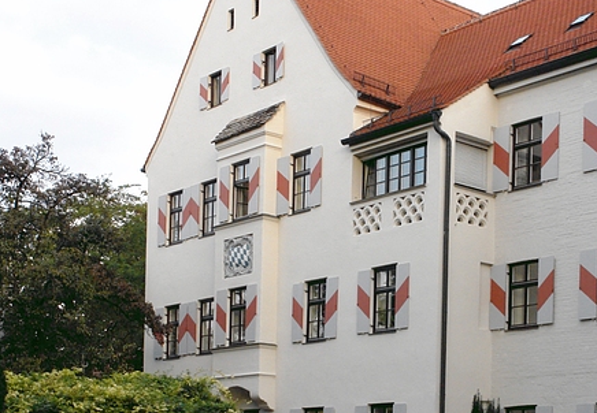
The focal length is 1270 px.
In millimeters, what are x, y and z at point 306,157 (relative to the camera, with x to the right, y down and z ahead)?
(148, -932, 24412)

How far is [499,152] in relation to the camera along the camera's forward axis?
21459 millimetres

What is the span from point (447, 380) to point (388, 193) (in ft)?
11.9

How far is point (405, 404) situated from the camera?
21.0m

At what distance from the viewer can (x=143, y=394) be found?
19.1m

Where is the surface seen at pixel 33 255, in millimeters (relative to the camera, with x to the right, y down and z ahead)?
(-5361, 989, 25979)

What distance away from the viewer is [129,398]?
18.8 metres

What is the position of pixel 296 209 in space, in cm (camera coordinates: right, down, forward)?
(-4, 7, 2436)

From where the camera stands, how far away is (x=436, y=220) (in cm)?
2084

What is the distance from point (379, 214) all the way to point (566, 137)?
12.3 ft

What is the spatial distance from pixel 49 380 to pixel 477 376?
6954 mm

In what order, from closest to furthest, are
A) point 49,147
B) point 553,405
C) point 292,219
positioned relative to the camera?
point 49,147 < point 553,405 < point 292,219

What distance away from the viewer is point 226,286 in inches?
988

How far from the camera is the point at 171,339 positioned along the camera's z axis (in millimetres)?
26885

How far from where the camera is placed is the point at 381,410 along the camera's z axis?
71.6ft

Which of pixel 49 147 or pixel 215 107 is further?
pixel 215 107

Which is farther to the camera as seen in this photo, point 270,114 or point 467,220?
point 270,114

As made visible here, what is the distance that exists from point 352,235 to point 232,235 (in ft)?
11.0

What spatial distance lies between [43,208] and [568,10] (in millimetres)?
11051

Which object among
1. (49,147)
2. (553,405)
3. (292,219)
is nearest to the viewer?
(49,147)

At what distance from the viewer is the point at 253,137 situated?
24.8 metres

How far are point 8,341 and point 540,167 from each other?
11235 millimetres

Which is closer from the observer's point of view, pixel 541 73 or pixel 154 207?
pixel 541 73
